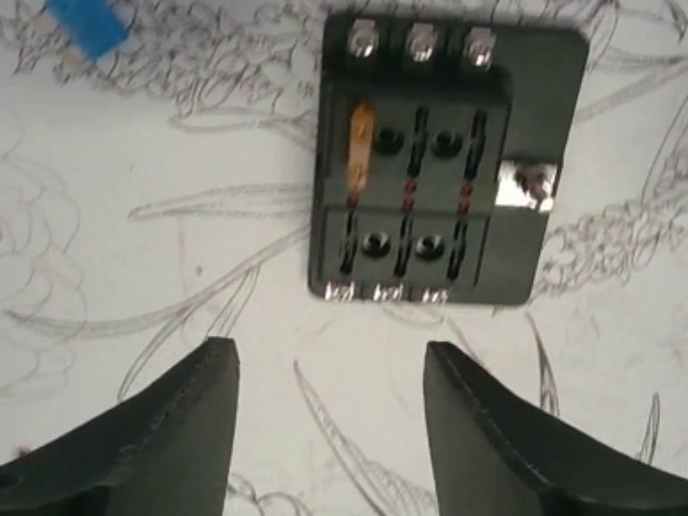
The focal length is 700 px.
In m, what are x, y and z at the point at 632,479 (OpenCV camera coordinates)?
(0.031, 0.024, 0.074)

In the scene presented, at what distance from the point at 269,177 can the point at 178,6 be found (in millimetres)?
52

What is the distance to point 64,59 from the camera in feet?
0.609

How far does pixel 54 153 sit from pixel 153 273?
1.81 inches

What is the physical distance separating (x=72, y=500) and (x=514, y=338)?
19.3 cm

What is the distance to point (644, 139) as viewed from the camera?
20.3 centimetres

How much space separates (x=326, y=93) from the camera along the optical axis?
177mm

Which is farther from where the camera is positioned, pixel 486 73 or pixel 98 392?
pixel 98 392

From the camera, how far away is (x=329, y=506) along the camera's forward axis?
271 millimetres

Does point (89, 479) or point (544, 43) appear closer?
point (89, 479)

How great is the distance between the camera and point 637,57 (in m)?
0.192

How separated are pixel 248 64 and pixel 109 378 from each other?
11.8cm

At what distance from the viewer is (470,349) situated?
23.7cm

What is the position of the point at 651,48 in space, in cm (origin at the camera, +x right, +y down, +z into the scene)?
(8.4, -5.7, 19.1)

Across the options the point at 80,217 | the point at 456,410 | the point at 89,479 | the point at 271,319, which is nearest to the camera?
the point at 89,479

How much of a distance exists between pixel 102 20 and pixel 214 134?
41 mm

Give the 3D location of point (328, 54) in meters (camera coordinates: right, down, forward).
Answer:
(-0.004, -0.053, 0.183)

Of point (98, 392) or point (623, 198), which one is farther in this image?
point (98, 392)

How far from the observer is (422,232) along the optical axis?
191mm

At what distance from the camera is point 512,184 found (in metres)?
0.199

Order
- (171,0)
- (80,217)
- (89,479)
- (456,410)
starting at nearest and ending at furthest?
(89,479), (456,410), (171,0), (80,217)

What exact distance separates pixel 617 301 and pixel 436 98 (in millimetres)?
103

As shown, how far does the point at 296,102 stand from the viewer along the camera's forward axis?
19.4cm
